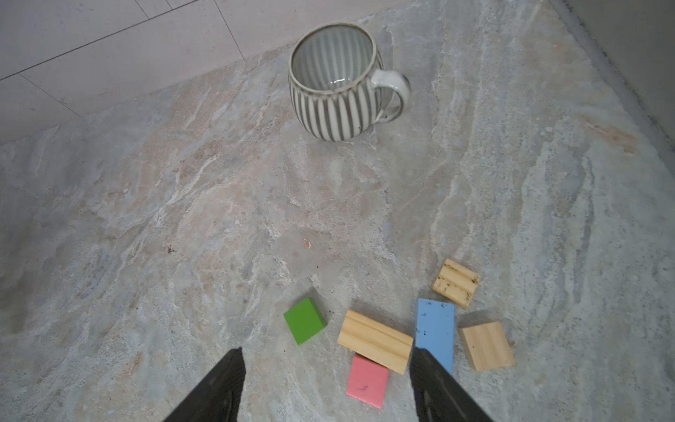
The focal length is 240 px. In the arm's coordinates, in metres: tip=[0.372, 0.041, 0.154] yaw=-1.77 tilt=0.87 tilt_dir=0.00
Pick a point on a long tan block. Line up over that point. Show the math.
Long tan block: at (374, 341)
Spot straight below the gripper: (355, 343)
Offset right in the picture ≈ 0.017 m
Offset up in the picture ≈ 0.001 m
Picture right, in the arm's axes = (cos(yaw), sin(yaw)) = (cos(-1.77), sin(-1.77)) = (-0.198, -0.980)
Picture up, in the arm's axes = (-sin(yaw), cos(yaw)) = (0.980, -0.198)
Move = offset right × picture right + offset up × picture up = 0.017 × (-0.198, -0.980) + 0.001 × (0.980, -0.198) = (-0.002, -0.017) m
Goal = tip + move = (0.372, 0.041) + (-0.002, -0.017) = (0.370, 0.024) m
Distance to move = √((-0.002)² + (-0.017)²) = 0.017 m
Already lined up (within 0.02 m)? 0.017 < 0.02, so yes
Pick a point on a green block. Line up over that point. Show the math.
Green block: at (305, 321)
Spot straight below the gripper: (355, 343)
Offset right in the picture ≈ -0.047 m
Offset up in the picture ≈ 0.018 m
Picture right, in the arm's axes = (cos(yaw), sin(yaw)) = (cos(-1.77), sin(-1.77)) = (-0.198, -0.980)
Picture up, in the arm's axes = (-sin(yaw), cos(yaw)) = (0.980, -0.198)
Move = offset right × picture right + offset up × picture up = -0.047 × (-0.198, -0.980) + 0.018 × (0.980, -0.198) = (0.027, 0.042) m
Goal = tip + move = (0.372, 0.041) + (0.027, 0.042) = (0.399, 0.083) m
Distance to move = √(0.027² + 0.042²) = 0.050 m
Already lined up (within 0.02 m)? 0.050 ≥ 0.02, so no
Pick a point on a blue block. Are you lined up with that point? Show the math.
Blue block: at (434, 329)
Spot straight below the gripper: (355, 343)
Offset right in the picture ≈ 0.068 m
Offset up in the picture ≈ 0.011 m
Picture right, in the arm's axes = (cos(yaw), sin(yaw)) = (cos(-1.77), sin(-1.77)) = (-0.198, -0.980)
Picture up, in the arm's axes = (-sin(yaw), cos(yaw)) = (0.980, -0.198)
Move = offset right × picture right + offset up × picture up = 0.068 × (-0.198, -0.980) + 0.011 × (0.980, -0.198) = (-0.003, -0.069) m
Goal = tip + move = (0.372, 0.041) + (-0.003, -0.069) = (0.369, -0.028) m
Distance to move = √((-0.003)² + (-0.069)²) = 0.069 m
Lined up (within 0.02 m)? 0.069 ≥ 0.02, so no
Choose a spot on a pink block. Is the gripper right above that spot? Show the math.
Pink block: at (366, 380)
Spot straight below the gripper: (355, 343)
Offset right in the picture ≈ 0.008 m
Offset up in the picture ≈ -0.027 m
Picture right, in the arm's axes = (cos(yaw), sin(yaw)) = (cos(-1.77), sin(-1.77)) = (-0.198, -0.980)
Picture up, in the arm's axes = (-sin(yaw), cos(yaw)) = (0.980, -0.198)
Move = offset right × picture right + offset up × picture up = 0.008 × (-0.198, -0.980) + (-0.027) × (0.980, -0.198) = (-0.028, -0.002) m
Goal = tip + move = (0.372, 0.041) + (-0.028, -0.002) = (0.344, 0.039) m
Distance to move = √((-0.028)² + (-0.002)²) = 0.028 m
Lined up (within 0.02 m)? 0.028 ≥ 0.02, so no
